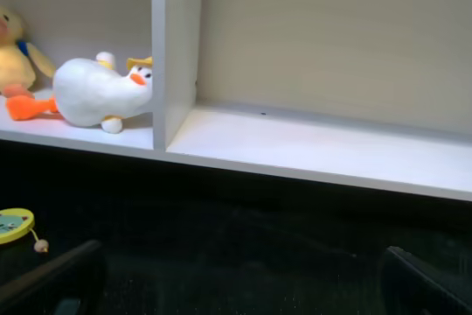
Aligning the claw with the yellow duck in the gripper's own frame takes 318 millimeters left and 23 millimeters up.
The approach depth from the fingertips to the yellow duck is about 312 millimeters.
